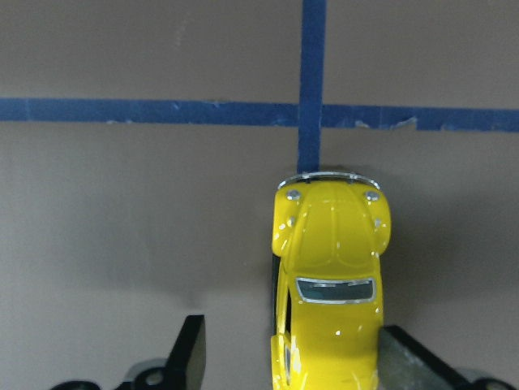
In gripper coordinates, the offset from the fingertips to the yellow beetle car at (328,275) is 1.3 centimetres right, 2.9 centimetres up and 1.5 centimetres back.
